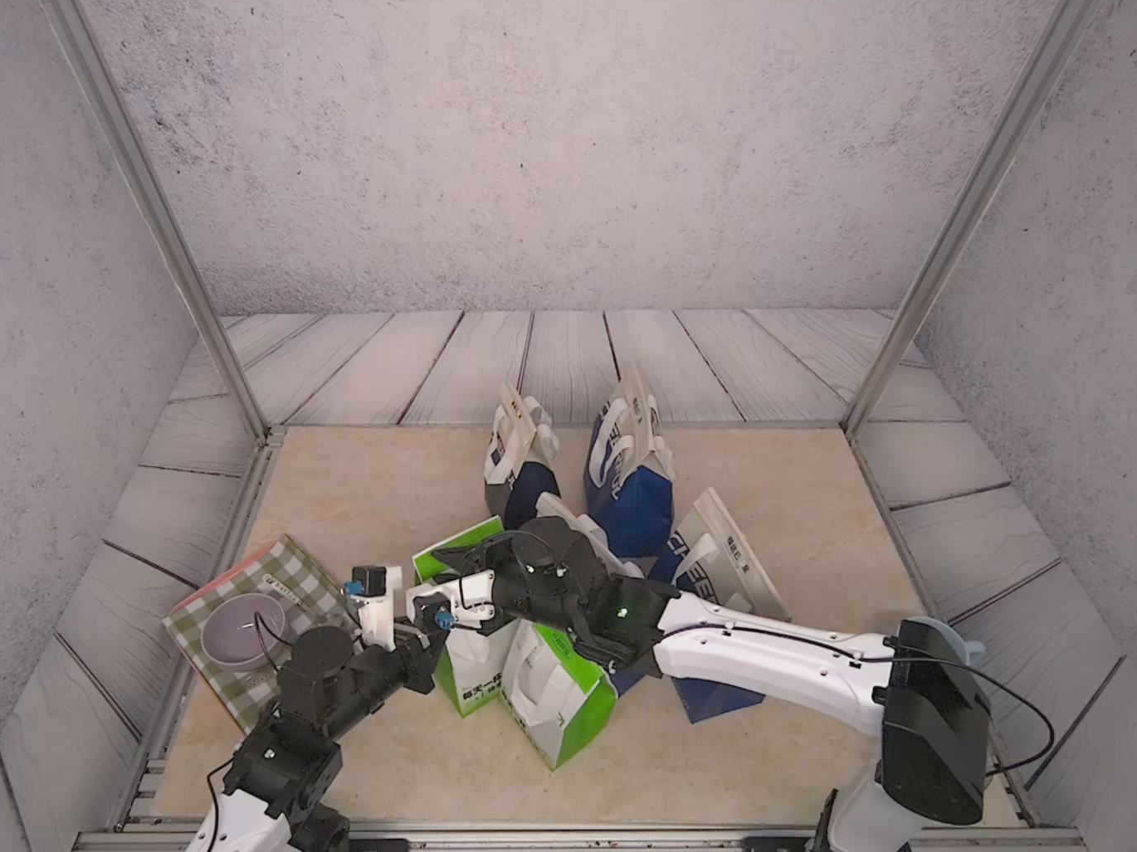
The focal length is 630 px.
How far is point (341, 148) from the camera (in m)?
0.876
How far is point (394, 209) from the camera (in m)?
0.943
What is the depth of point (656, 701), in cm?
88.5
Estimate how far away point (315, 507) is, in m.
1.120
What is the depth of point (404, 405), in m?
1.232
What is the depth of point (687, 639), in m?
0.530
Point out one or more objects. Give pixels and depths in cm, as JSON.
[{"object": "red board under cloth", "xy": [279, 541], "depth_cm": 105.3}, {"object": "green checkered cloth mat", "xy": [278, 571], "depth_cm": 102.3}, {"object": "blue bag standing rear", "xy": [630, 496], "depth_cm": 94.7}]
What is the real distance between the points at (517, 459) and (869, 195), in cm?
64.9
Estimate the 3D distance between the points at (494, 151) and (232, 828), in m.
0.856
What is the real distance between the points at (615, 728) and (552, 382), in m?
0.627
